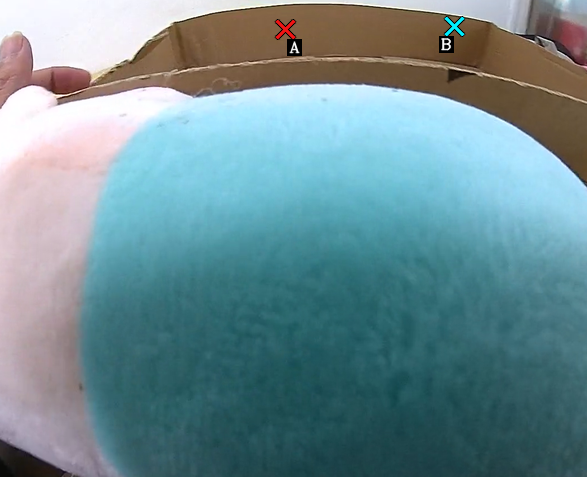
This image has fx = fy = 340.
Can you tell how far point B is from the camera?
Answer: Point B sits about 35.7 centimeters away.
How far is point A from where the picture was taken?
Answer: 35.2 centimeters.
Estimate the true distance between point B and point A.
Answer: approx 21.9 centimeters
